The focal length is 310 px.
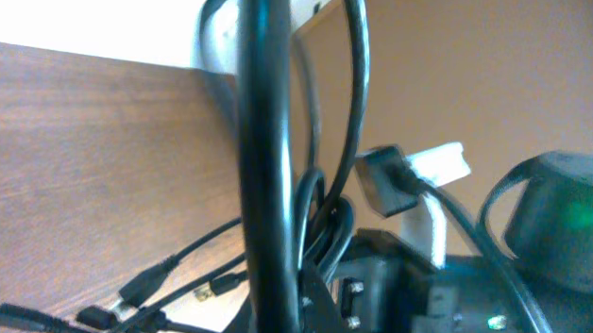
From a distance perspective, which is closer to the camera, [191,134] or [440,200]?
[440,200]

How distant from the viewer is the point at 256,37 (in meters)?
0.050

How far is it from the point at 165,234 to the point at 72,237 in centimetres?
13.7

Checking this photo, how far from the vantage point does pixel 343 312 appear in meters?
0.183

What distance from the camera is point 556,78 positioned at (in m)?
0.651

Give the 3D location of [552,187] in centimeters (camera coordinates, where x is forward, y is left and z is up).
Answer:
(16.0, -13.5, -1.1)

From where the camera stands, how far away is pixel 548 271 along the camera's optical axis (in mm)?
166

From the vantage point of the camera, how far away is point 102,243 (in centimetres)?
43.0

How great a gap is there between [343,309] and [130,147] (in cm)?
49.3

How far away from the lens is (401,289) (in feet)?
0.570

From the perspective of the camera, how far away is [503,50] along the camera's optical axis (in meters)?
0.687

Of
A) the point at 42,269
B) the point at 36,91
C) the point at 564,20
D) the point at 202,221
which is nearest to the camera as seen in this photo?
the point at 42,269

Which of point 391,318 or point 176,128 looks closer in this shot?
point 391,318

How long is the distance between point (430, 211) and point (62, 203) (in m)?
0.463

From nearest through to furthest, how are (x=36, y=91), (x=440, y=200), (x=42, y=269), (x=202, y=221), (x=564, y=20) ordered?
1. (x=440, y=200)
2. (x=42, y=269)
3. (x=36, y=91)
4. (x=202, y=221)
5. (x=564, y=20)

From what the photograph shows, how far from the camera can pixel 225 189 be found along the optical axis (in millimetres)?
678

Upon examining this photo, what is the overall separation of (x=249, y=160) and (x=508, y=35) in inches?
33.18

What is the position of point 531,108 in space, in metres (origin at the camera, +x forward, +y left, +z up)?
(0.679, -0.524, 0.129)

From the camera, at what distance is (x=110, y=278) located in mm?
419

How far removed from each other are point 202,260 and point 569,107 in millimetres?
813

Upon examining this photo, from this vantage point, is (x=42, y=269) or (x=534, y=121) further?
(x=534, y=121)

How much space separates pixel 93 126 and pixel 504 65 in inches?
33.27

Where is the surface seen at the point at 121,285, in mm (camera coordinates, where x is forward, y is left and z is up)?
(425, 245, -166)
